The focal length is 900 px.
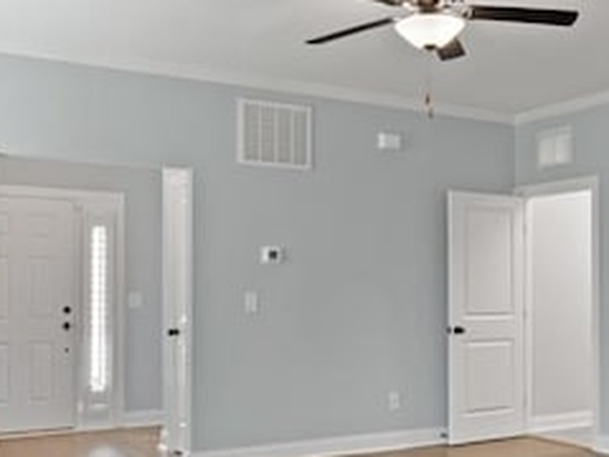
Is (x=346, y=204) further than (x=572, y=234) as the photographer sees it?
No

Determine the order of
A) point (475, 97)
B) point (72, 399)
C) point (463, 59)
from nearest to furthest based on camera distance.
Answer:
1. point (463, 59)
2. point (475, 97)
3. point (72, 399)

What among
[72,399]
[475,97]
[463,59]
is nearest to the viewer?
[463,59]

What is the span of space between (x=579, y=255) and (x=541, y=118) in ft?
5.46

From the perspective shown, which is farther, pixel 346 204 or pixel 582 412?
pixel 582 412

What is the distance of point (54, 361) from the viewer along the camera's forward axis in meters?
8.28

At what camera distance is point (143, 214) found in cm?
862

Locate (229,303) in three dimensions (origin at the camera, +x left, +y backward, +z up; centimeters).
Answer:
(51, -638, -53)

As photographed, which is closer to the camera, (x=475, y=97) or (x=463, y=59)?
(x=463, y=59)

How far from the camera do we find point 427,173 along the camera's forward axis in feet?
23.8

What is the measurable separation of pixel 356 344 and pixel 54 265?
3074mm

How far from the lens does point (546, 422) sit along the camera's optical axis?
7.84 m

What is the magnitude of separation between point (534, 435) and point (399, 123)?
2857 millimetres

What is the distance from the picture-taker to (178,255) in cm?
682

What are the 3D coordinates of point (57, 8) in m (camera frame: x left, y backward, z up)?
(1.29, -5.05, 1.15)

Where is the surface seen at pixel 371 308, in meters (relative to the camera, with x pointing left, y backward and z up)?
(-0.53, -6.95, -0.63)

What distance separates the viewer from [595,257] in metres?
6.80

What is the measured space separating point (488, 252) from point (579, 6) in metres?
2.96

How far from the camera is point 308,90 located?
676cm

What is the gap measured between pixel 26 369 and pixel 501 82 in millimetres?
4805

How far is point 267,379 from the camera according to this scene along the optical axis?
646 centimetres

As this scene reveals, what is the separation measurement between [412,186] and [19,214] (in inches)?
139

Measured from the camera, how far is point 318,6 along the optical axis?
4.89 m
